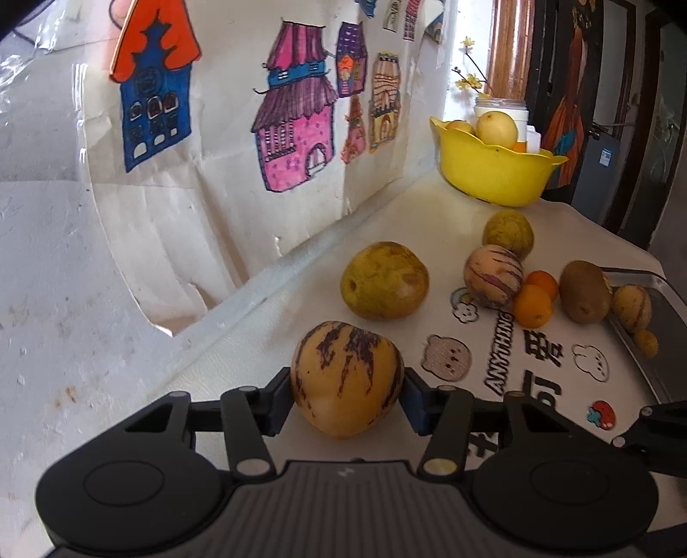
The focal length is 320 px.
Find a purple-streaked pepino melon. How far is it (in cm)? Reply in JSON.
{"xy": [346, 378], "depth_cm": 12.2}
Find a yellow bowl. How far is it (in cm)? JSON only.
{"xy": [493, 180], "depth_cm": 37.8}
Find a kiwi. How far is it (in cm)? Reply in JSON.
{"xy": [585, 292], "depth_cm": 20.8}
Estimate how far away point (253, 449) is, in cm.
6.6
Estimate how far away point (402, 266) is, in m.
0.188
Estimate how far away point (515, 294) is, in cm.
21.5
